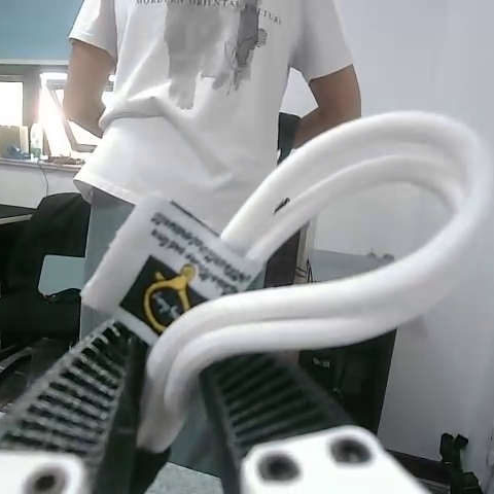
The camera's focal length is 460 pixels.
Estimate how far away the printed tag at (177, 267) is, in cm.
10.6
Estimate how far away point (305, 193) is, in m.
0.104
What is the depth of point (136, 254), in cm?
10.5
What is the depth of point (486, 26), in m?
1.415
